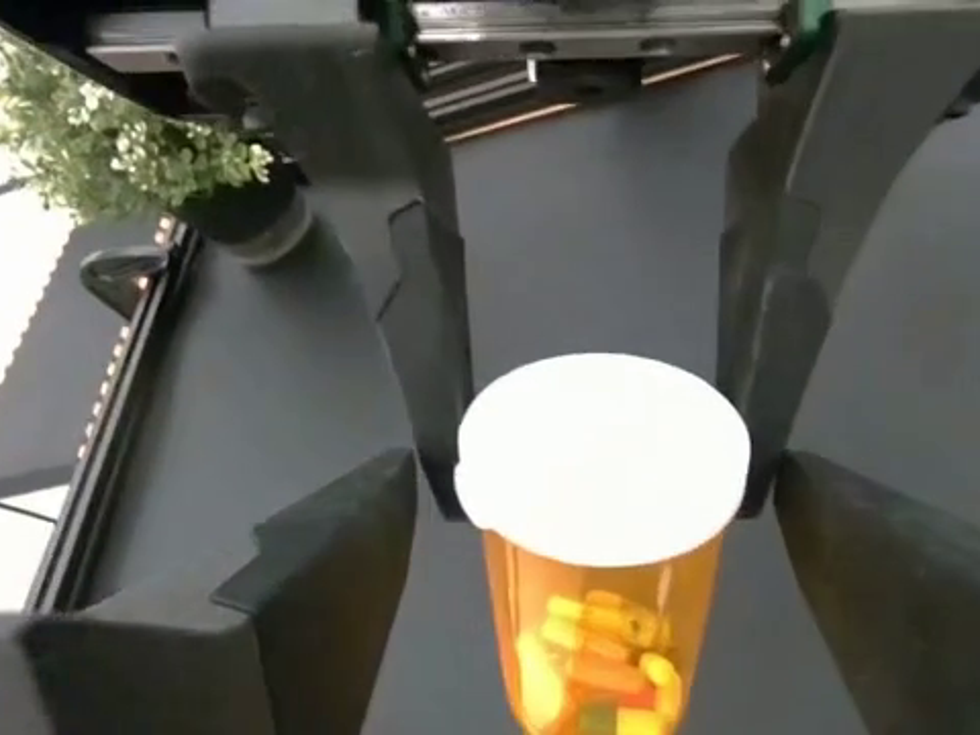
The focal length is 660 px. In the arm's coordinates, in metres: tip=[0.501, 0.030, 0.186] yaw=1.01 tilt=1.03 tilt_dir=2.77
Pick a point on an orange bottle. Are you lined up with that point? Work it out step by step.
Orange bottle: pixel (601, 552)
Spot straight below the gripper: (593, 489)
Gap right in the image ≈ 0.003 m
Gap up in the image ≈ -0.017 m
Image right, in the arm's axes = (cos(yaw), sin(yaw)) = (cos(1.01), sin(1.01)) = (0.532, 0.847)
Image up, in the arm's axes = (-sin(yaw), cos(yaw)) = (-0.847, 0.532)
Move = gap right · image right + gap up · image up = 0.003 · (0.532, 0.847) + (-0.017) · (-0.847, 0.532) = (0.016, -0.007) m
New position = tip + move = (0.501, 0.030) + (0.016, -0.007) = (0.517, 0.023) m
Length of the move = √(0.016² + (-0.007)²) = 0.017 m
Lined up (within 0.02 m)? 0.017 < 0.02, so yes
